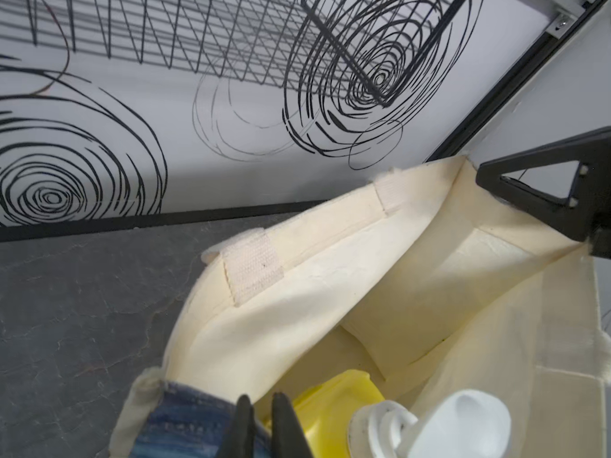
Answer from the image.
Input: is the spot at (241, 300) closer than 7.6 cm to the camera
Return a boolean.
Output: False
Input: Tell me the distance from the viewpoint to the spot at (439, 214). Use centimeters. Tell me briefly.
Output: About 32.3 cm from the camera.
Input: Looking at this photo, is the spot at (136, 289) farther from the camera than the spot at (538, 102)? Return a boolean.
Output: False
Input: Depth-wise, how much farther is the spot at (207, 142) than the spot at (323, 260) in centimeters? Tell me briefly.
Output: The spot at (207, 142) sits 20.8 cm further back.
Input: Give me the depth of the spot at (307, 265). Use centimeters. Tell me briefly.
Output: The depth is 20.7 cm.
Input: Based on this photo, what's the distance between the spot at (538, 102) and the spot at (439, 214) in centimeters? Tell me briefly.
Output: The distance is about 47.7 cm.
